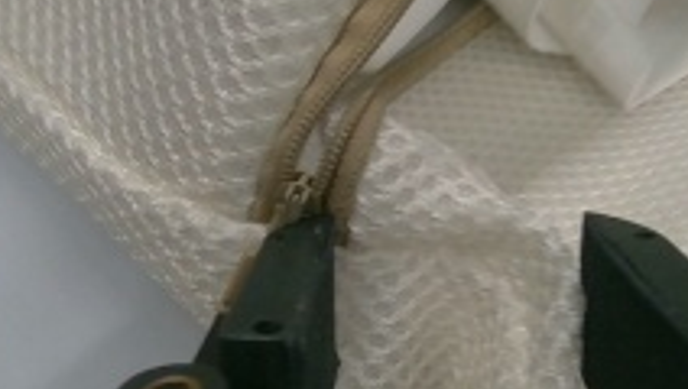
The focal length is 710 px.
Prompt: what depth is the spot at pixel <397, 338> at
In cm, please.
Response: 9.7 centimetres

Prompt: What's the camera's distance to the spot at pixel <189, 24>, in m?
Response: 0.110 metres

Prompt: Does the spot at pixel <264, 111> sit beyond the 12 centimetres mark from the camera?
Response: No

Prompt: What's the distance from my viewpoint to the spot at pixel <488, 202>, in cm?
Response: 9.1 centimetres

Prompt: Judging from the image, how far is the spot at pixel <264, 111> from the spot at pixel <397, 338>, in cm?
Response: 3.6 centimetres

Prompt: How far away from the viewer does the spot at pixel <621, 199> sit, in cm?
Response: 14.6 centimetres

